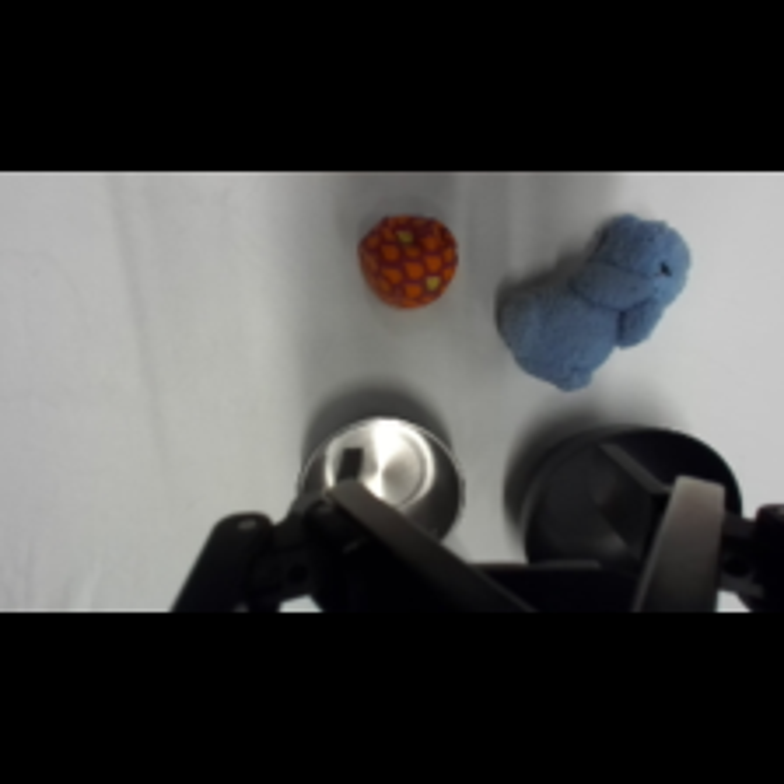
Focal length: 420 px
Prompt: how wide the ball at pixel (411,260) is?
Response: 7 cm

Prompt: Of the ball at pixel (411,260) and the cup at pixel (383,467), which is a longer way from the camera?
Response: The cup

